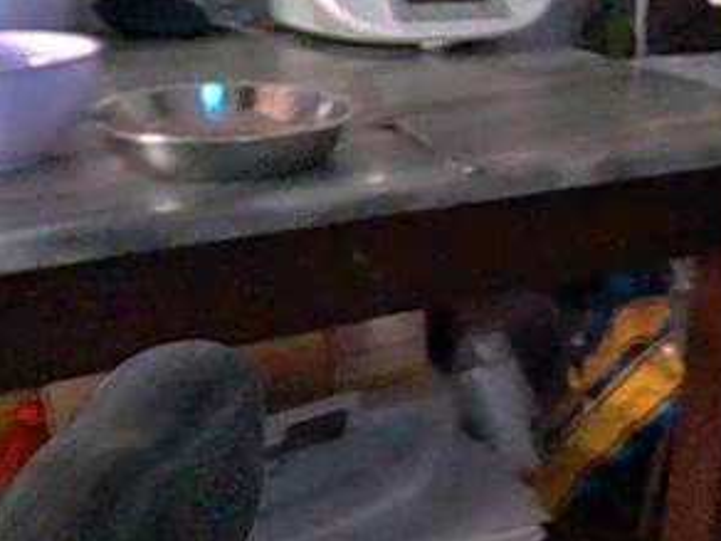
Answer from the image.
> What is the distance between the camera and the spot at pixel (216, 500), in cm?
9.0 cm, roughly.
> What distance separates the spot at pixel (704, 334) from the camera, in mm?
That's 802 mm.
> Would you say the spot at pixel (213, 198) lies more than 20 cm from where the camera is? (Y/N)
Y.
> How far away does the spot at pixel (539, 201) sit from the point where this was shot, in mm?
630 mm, roughly.
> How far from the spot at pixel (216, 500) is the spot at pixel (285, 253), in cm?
About 48.9 cm, straight-line.
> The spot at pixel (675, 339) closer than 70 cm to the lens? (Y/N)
N.
